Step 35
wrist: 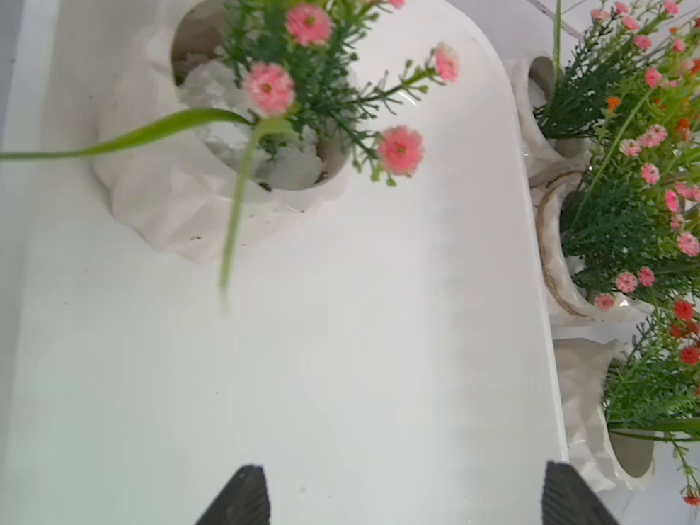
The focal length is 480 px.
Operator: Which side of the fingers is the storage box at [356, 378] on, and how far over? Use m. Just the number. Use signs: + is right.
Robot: -0.020
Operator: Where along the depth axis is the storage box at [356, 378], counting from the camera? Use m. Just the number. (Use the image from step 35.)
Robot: 0.260
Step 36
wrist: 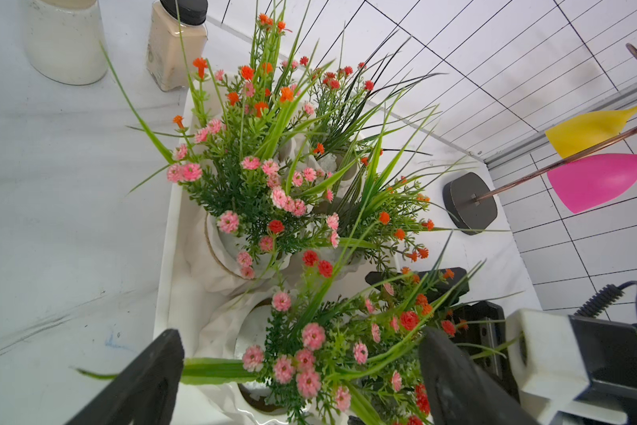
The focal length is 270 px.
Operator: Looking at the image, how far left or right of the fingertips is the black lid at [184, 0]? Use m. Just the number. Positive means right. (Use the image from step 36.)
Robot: -0.100
